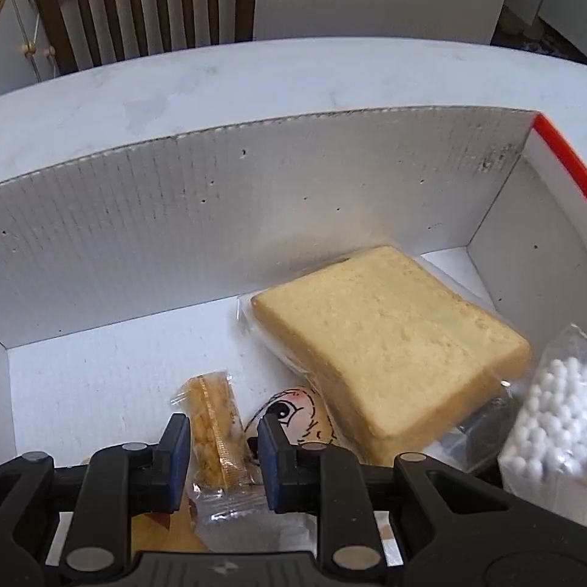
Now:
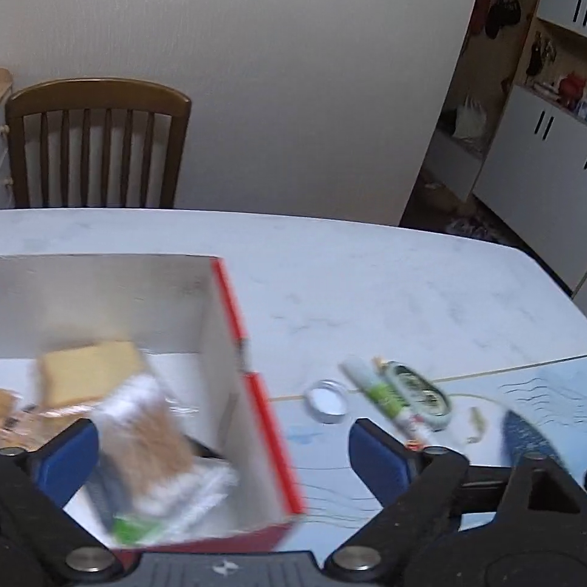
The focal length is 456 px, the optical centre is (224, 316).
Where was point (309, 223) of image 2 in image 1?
[485, 51]
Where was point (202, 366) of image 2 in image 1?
[481, 269]
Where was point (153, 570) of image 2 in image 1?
on the gripper
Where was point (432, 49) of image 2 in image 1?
out of view
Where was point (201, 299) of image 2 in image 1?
[499, 174]
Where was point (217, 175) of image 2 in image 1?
[293, 5]
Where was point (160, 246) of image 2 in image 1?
[335, 86]
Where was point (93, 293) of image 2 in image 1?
[355, 179]
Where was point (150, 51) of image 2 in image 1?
out of view
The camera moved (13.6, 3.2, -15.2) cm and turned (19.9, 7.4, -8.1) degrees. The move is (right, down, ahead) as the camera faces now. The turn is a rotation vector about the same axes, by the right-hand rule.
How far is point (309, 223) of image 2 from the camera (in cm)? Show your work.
Same point in image 1: (485, 51)
Lens distortion: too large to triangulate
Depth by eye ≈ 62.7 cm
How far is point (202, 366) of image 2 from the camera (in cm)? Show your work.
Same point in image 1: (481, 269)
Lens distortion: too large to triangulate
Depth by eye ≈ 39.7 cm
